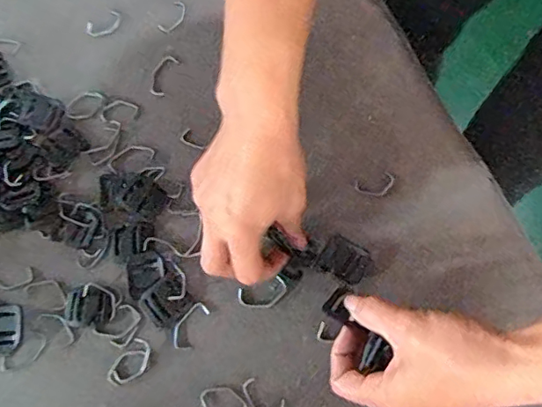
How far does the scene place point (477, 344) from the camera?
0.286m

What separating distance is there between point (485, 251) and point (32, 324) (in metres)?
0.348

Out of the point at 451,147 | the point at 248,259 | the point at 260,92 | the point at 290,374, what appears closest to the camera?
the point at 260,92

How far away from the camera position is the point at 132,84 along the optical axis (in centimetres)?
45.3

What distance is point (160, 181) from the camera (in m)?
0.429

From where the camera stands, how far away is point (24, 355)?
399 mm

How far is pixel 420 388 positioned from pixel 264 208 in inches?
5.41

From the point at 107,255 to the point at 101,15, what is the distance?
21.9 centimetres

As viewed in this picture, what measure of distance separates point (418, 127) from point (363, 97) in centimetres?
5.2

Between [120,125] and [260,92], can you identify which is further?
[120,125]

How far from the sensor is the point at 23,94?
17.87 inches

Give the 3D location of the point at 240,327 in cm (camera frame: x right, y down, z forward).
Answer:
(-2.3, 9.3, 39.8)

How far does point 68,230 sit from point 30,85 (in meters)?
0.136

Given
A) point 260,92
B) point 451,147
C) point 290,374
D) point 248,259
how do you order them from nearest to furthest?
point 260,92 → point 248,259 → point 290,374 → point 451,147

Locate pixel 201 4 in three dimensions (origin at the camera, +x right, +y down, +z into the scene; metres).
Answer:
(-0.061, -0.174, 0.464)

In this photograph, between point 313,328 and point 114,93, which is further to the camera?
point 114,93

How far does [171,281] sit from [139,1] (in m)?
0.255

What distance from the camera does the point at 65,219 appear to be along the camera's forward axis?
42.1 cm

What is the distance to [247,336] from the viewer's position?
0.396m

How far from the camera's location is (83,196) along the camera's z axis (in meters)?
0.427

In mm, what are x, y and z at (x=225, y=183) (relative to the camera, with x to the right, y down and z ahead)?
(-28, -12, 332)

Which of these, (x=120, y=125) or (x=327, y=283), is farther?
(x=120, y=125)

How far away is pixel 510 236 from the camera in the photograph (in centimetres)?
40.5
